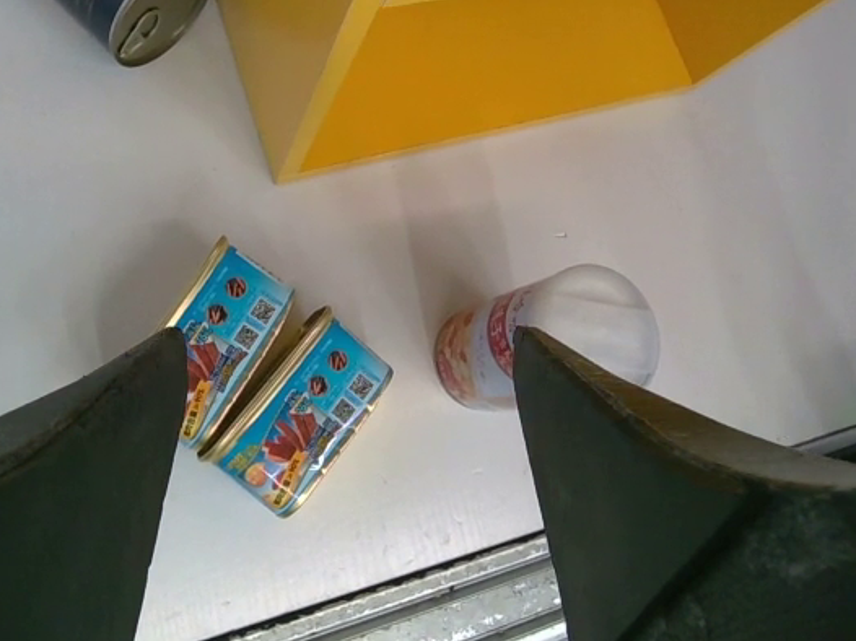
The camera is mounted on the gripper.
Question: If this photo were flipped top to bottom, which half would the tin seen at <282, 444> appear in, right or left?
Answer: left

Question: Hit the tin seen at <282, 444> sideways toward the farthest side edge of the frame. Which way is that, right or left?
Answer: right

